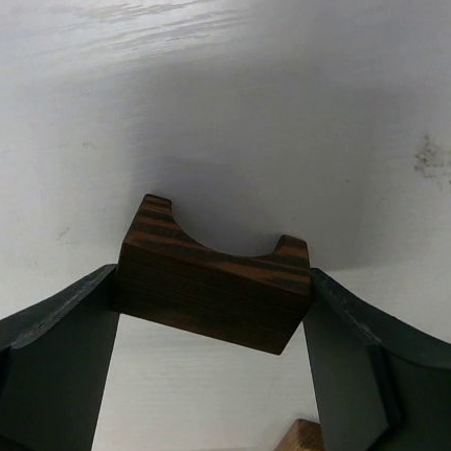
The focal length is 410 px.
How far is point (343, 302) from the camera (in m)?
0.104
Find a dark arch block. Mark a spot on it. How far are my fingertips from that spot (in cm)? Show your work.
Where the fingertips would meet: at (212, 274), depth ≈ 14.9 cm
Dark arch block: at (215, 290), depth ≈ 12.6 cm
Forward = object depth − fingertip depth = 12.6 − 14.9 = -2.3 cm
Right of the fingertips ≈ 0.2 cm
Down from the fingertips ≈ 0.2 cm
Distance = √(forward² + right² + down²) = √((-2.3)² + 0.2² + 0.2²) = 2.3 cm
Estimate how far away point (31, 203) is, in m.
0.150
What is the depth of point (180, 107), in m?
0.126
